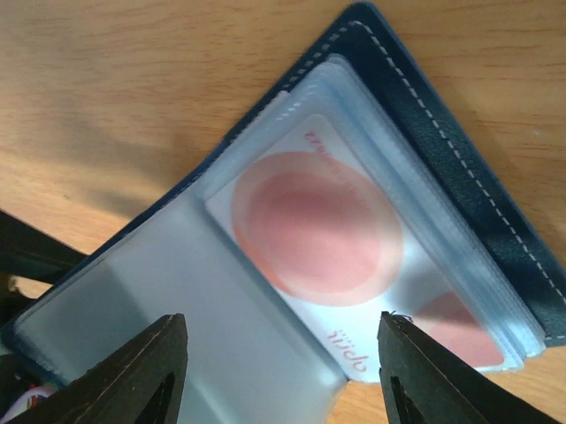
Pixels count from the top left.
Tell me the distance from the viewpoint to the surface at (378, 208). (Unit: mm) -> 91 mm
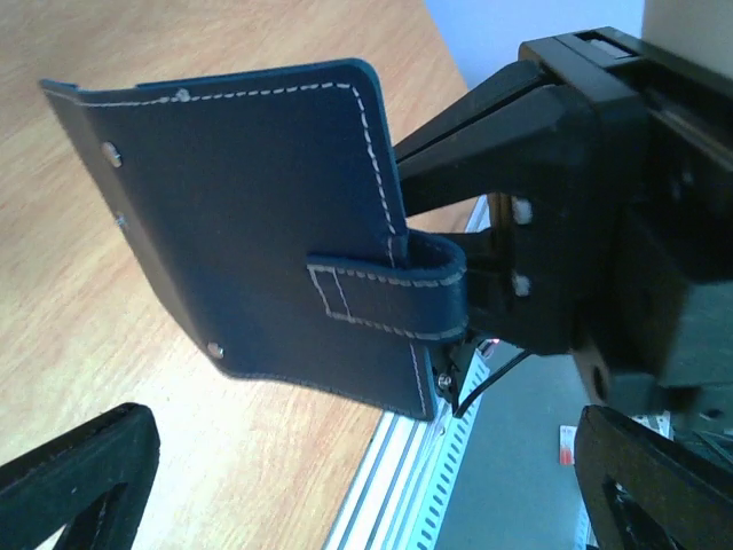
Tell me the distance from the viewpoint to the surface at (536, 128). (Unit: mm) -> 85 mm
